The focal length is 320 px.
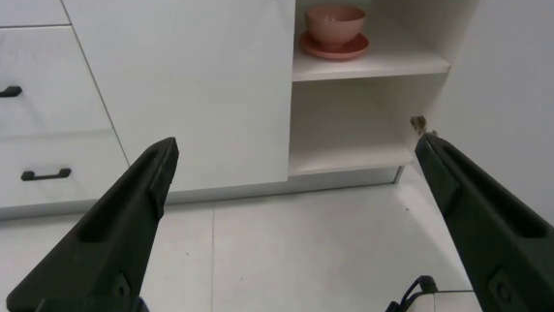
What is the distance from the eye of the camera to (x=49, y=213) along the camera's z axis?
0.890m

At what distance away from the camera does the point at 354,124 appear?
102.2 centimetres

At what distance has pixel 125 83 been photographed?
0.630 meters

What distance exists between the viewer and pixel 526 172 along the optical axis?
0.600 metres

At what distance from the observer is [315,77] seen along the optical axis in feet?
2.338

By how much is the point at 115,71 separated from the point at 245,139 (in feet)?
0.990

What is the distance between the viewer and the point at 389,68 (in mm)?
731

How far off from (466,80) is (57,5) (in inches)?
31.67

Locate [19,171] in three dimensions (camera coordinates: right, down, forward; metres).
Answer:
(-0.604, 0.036, 0.741)

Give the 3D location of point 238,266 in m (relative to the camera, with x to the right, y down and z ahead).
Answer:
(-0.096, 0.280, 0.791)

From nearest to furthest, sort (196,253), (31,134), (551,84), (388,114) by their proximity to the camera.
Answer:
(551,84)
(31,134)
(196,253)
(388,114)

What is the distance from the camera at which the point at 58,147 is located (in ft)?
2.329

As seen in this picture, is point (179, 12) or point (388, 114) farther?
point (388, 114)

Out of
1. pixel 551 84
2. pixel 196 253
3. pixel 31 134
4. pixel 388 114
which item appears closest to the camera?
pixel 551 84

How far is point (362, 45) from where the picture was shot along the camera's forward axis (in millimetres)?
774

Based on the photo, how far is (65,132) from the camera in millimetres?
686

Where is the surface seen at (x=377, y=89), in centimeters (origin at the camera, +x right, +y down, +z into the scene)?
(33.4, -22.0, 106.6)

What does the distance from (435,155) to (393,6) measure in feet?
3.163

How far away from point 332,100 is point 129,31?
70.0 centimetres

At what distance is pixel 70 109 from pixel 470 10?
0.854 meters

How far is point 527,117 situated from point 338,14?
1.595ft

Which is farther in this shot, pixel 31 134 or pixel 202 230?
pixel 202 230

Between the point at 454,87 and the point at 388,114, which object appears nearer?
the point at 454,87
